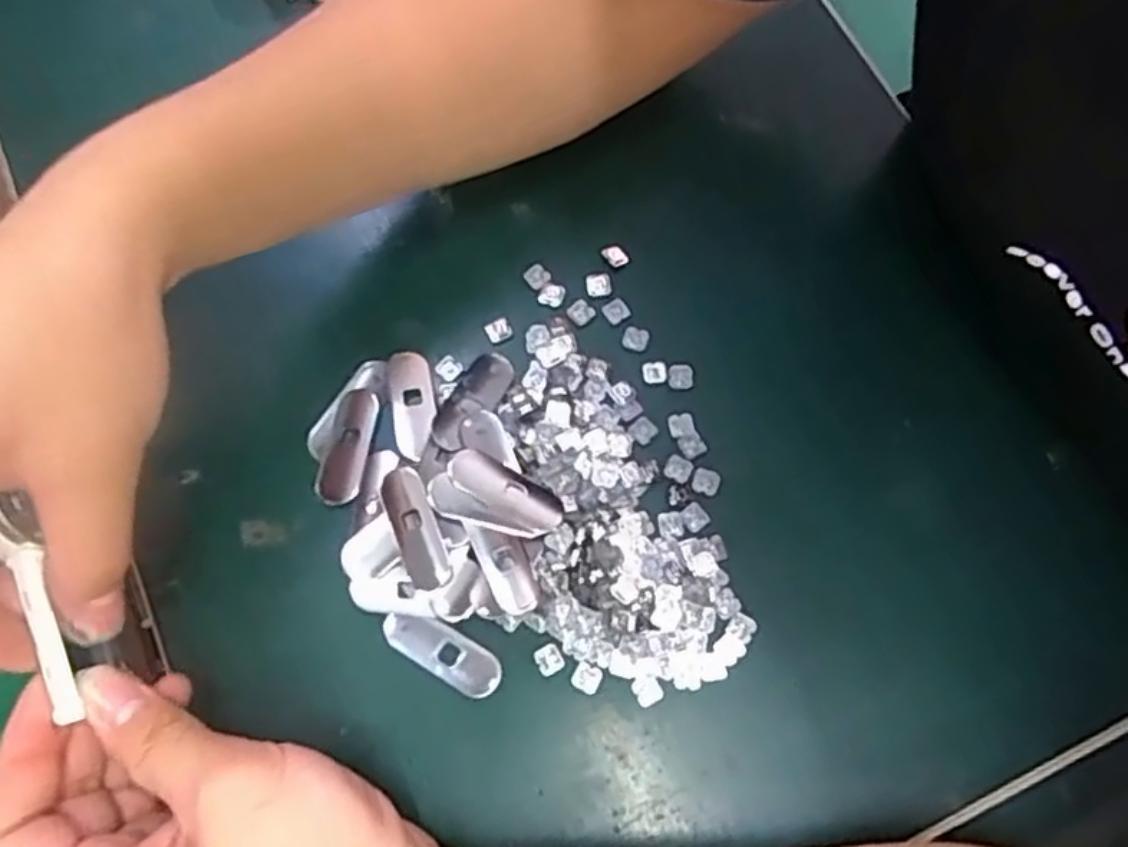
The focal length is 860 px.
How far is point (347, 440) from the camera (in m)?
0.362
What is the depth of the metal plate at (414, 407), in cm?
36.7
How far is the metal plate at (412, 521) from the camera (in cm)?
34.6
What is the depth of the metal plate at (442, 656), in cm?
33.8
